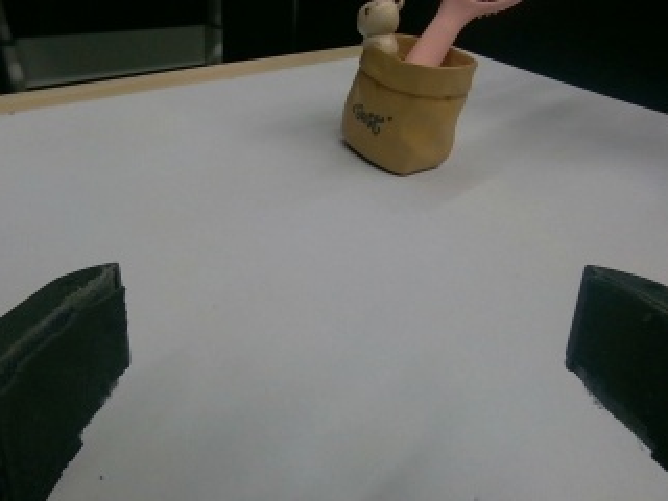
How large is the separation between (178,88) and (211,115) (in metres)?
0.070

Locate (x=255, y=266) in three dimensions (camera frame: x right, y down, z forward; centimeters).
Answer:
(-4.1, 0.8, 23.1)

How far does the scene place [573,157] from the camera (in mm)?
411

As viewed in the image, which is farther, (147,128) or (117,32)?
(117,32)

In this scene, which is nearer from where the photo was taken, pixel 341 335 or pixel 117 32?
pixel 341 335

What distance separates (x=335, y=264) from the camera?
0.794 feet

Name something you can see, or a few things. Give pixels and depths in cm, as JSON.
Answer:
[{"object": "pouch", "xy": [406, 103], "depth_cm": 29.6}]

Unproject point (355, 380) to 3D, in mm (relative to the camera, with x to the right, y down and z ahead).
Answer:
(9, 53, 185)

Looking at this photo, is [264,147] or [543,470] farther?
[264,147]

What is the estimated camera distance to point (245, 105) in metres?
0.399

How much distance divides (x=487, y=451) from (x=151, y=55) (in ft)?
6.255

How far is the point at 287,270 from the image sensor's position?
23.2 centimetres

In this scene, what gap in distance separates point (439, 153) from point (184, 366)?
23.5 centimetres

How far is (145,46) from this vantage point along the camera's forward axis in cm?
167.3

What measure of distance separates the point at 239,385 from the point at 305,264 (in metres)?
0.081

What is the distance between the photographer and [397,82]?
292 millimetres

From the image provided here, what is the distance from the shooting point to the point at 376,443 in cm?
16.6

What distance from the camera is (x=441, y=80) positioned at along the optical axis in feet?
0.940
